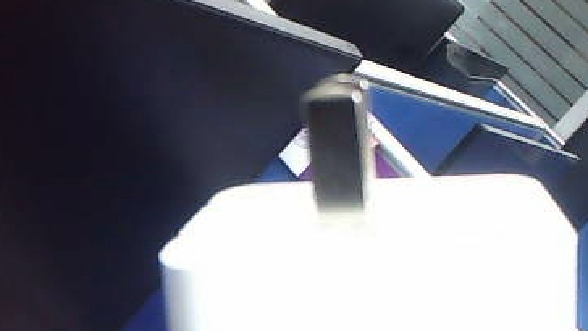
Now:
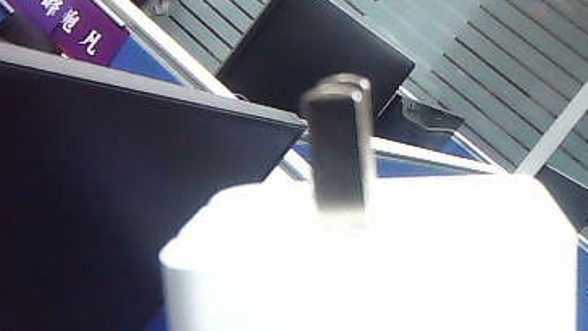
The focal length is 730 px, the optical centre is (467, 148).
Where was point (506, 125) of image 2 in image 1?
[550, 77]
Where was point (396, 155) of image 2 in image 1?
[439, 98]
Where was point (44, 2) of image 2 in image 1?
out of view
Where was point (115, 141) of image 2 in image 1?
[179, 57]
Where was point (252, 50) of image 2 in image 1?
out of view
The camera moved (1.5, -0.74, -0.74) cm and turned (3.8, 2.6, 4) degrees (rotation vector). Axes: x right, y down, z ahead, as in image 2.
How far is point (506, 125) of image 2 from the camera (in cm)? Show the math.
Same point in image 1: (550, 77)
Lens distortion: small
With the camera's turn undone = (550, 77) rotated by (-3.8, -2.6, -4) degrees = (513, 121)
Shift in x = 513 − 506 = 7 px, too small to triangulate
Estimated depth ≈ 182.8 cm
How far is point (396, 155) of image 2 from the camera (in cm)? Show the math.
Same point in image 1: (439, 98)
Lens distortion: small
With the camera's turn undone = (439, 98) rotated by (-3.8, -2.6, -4) degrees = (404, 150)
Shift in x = 404 − 396 = 8 px, too small to triangulate
Estimated depth ≈ 118.1 cm
